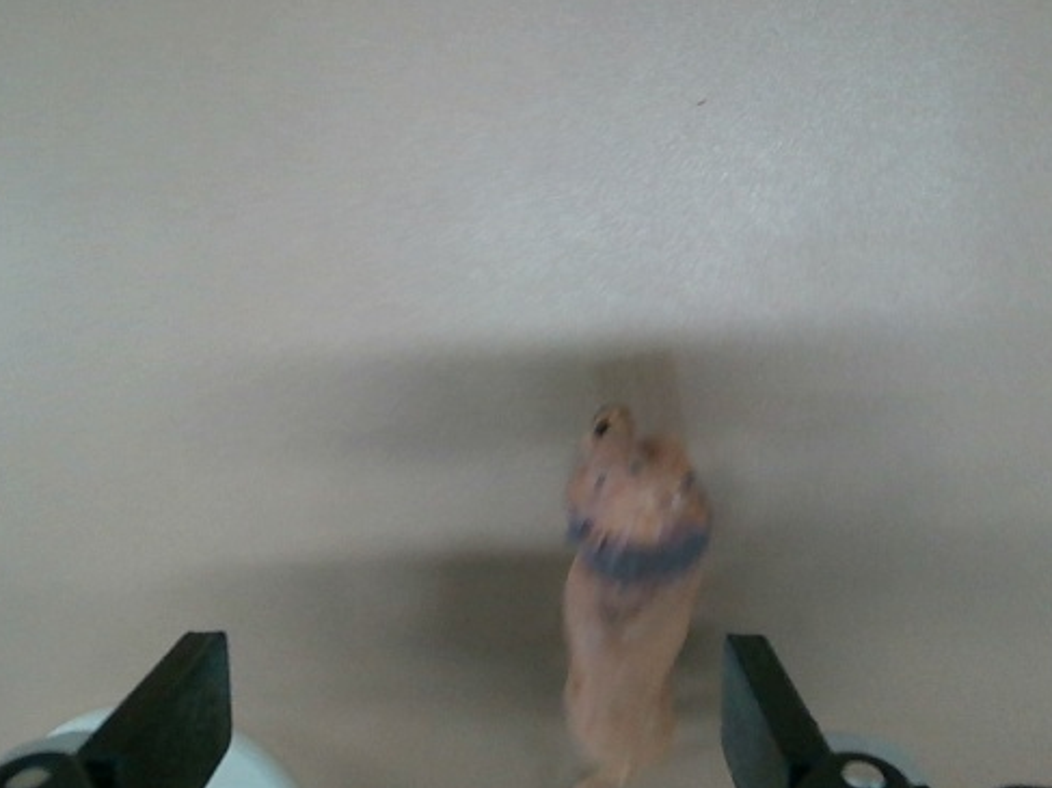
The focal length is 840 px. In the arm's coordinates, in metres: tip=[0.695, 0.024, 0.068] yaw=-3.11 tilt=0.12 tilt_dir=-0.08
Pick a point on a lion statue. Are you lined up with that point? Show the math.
Lion statue: at (629, 620)
Spot straight below the gripper: (530, 529)
Offset right in the picture ≈ 0.029 m
Offset up in the picture ≈ -0.006 m
Picture right, in the arm's axes = (cos(yaw), sin(yaw)) = (cos(-3.11), sin(-3.11)) = (-1.000, -0.032)
Picture up, in the arm's axes = (-sin(yaw), cos(yaw)) = (0.032, -1.000)
Move = offset right × picture right + offset up × picture up = 0.029 × (-1.000, -0.032) + (-0.006) × (0.032, -1.000) = (-0.029, 0.005) m
New position = tip + move = (0.695, 0.024) + (-0.029, 0.005) = (0.666, 0.029) m
Length of the move = √((-0.029)² + 0.005²) = 0.029 m
Lined up (within 0.02 m)? 0.029 ≥ 0.02, so no
